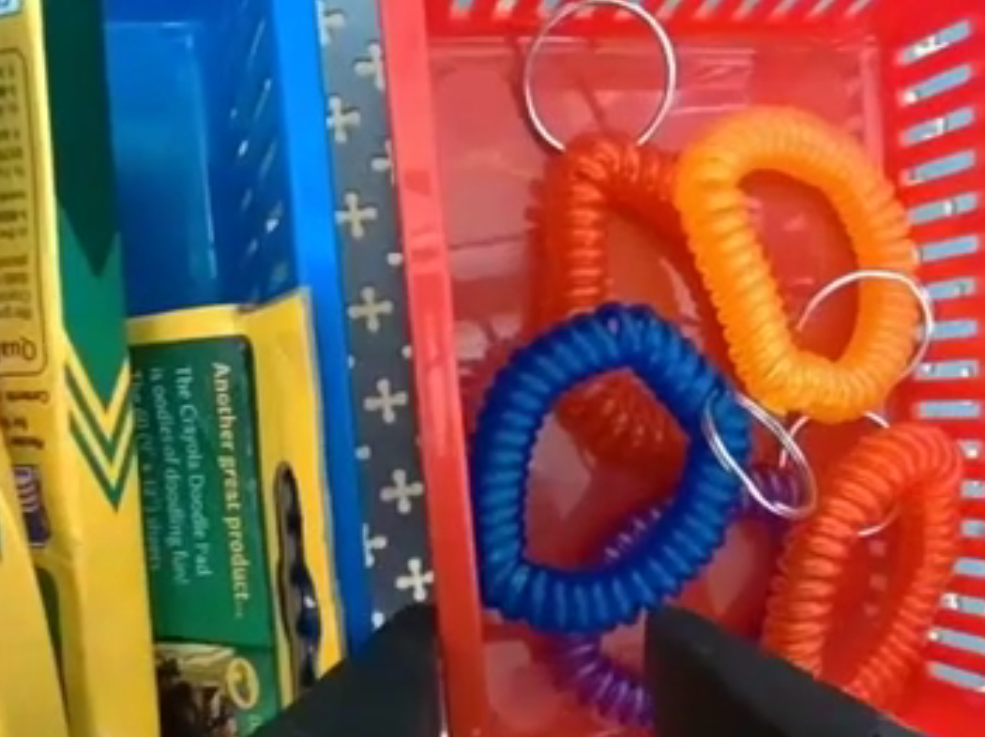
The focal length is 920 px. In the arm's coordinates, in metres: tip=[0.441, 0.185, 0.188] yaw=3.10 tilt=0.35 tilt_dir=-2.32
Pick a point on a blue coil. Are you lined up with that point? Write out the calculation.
Blue coil: pixel (575, 603)
Where the gripper would land: (465, 573)
Error right in the picture: about 0.019 m
Error up in the picture: about -0.006 m
Picture right, in the arm's axes = (cos(yaw), sin(yaw)) = (cos(3.10), sin(3.10)) = (-0.999, 0.042)
Picture up, in the arm's axes = (-sin(yaw), cos(yaw)) = (-0.042, -0.999)
Move = error right * picture right + error up * picture up = 0.019 * (-0.999, 0.042) + (-0.006) * (-0.042, -0.999) = (-0.019, 0.007) m
New position = tip + move = (0.441, 0.185) + (-0.019, 0.007) = (0.422, 0.192) m
Distance to move = sqrt((-0.019)^2 + 0.007^2) = 0.02025 m
Lined up (within 0.02 m)? 0.02025 >= 0.02, so no
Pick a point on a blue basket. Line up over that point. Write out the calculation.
Blue basket: pixel (223, 189)
Where the gripper would land: (465, 573)
Error right in the picture: about -0.037 m
Error up in the picture: about 0.062 m
Picture right, in the arm's axes = (cos(yaw), sin(yaw)) = (cos(3.10), sin(3.10)) = (-0.999, 0.042)
Picture up, in the arm's axes = (-sin(yaw), cos(yaw)) = (-0.042, -0.999)
Move = error right * picture right + error up * picture up = -0.037 * (-0.999, 0.042) + 0.062 * (-0.042, -0.999) = (0.034, -0.063) m
New position = tip + move = (0.441, 0.185) + (0.034, -0.063) = (0.475, 0.122) m
Distance to move = sqrt(0.034^2 + (-0.063)^2) = 0.072 m
Lined up already (within 0.02 m)? 0.072 >= 0.02, so no
